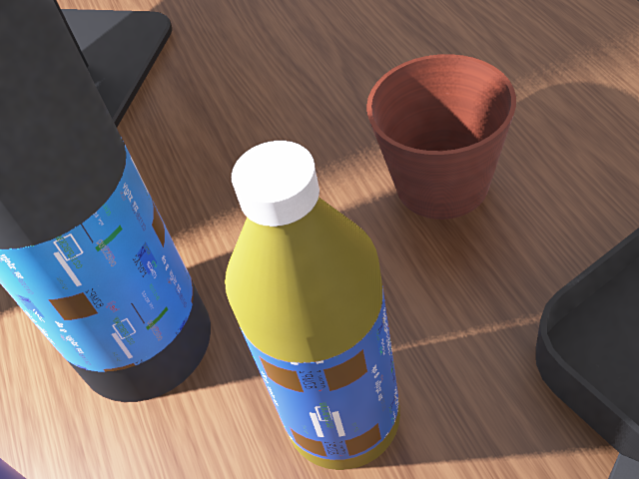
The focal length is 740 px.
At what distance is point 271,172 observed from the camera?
0.264m

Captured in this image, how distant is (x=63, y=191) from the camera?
0.314m

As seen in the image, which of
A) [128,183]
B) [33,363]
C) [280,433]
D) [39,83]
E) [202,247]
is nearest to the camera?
[39,83]

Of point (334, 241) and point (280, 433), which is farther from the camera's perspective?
point (280, 433)

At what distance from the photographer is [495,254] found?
1.556ft

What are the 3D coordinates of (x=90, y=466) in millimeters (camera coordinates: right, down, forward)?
(-133, 131, 425)

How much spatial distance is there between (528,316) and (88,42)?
46.7cm

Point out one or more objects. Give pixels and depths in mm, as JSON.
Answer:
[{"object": "bottle", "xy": [313, 310], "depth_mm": 286}]

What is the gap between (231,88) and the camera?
0.618 meters

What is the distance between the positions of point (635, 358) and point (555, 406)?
54mm

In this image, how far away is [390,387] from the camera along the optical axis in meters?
0.371

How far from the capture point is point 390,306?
0.462 m

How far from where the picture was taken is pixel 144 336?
403mm

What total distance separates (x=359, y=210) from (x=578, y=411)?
198 millimetres

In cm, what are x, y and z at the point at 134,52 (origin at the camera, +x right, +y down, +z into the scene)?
(-16.4, -16.6, 65.2)

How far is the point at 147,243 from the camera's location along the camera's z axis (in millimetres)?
375

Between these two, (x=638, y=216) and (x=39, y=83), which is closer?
(x=39, y=83)

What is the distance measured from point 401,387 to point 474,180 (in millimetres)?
138
